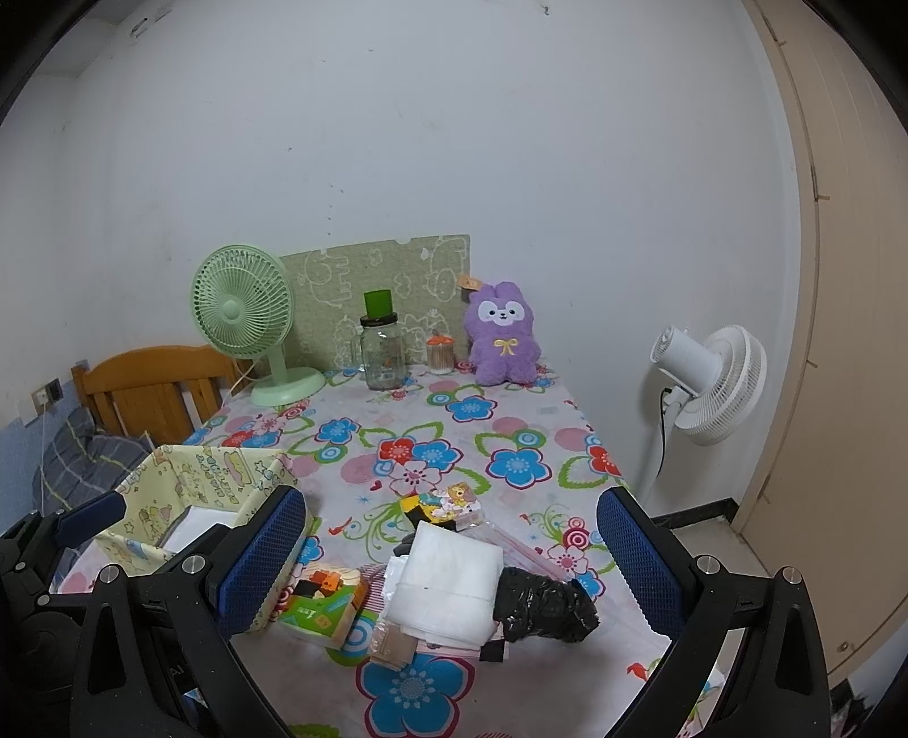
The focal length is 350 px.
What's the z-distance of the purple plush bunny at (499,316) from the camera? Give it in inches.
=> ~26.1 inches
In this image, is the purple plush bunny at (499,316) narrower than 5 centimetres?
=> No
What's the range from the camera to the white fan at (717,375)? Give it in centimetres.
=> ~59.2 centimetres
